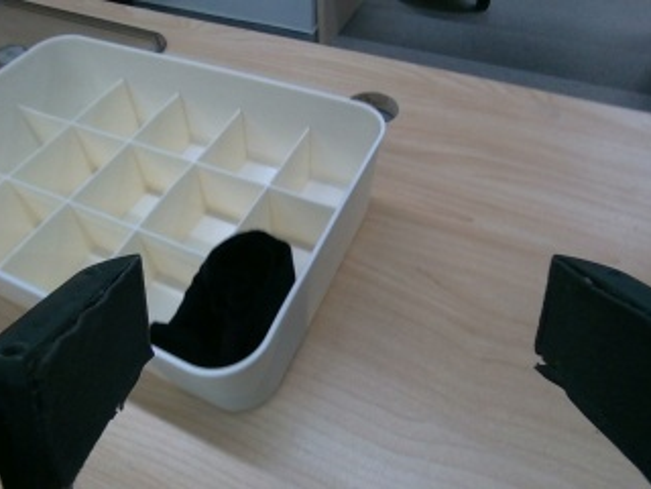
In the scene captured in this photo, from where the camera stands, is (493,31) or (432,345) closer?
(432,345)

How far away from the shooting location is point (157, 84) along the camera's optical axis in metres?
0.348

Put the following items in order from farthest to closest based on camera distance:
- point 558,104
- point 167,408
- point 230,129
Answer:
1. point 558,104
2. point 230,129
3. point 167,408

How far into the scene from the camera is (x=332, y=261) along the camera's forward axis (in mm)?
267

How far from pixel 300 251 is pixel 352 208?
5.8cm

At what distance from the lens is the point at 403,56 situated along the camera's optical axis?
144.4 cm

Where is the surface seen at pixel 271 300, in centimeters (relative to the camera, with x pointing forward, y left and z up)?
(21.1, 2.6, -2.7)

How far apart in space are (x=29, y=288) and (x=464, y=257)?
25.9cm

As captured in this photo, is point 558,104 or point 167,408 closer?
point 167,408

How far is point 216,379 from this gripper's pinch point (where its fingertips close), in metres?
0.100

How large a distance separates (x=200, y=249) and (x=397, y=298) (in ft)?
0.462

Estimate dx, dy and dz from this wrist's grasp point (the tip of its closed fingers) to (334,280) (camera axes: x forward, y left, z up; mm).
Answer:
(184, -2, -15)

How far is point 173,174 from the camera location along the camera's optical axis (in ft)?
1.037

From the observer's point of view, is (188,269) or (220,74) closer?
(188,269)

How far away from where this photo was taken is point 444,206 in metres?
0.337

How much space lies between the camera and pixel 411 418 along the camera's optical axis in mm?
244

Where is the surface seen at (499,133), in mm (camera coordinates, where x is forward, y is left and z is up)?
(386, -148, 95)

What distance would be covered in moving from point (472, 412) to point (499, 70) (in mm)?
1374

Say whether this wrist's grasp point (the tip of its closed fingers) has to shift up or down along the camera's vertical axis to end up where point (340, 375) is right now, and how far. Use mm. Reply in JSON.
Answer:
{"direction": "down", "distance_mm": 68}

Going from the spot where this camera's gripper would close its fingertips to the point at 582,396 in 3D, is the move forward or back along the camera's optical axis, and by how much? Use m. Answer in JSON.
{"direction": "back", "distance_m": 0.031}

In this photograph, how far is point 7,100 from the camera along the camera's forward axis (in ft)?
1.090

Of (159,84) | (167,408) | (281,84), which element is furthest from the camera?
(159,84)

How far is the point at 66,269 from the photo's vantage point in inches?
11.63

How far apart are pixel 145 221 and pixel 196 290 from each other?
0.247 feet

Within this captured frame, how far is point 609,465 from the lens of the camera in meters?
0.231

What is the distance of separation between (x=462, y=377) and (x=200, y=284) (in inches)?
6.21

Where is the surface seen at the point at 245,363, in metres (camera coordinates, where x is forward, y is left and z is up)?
(0.185, 0.034, -0.050)
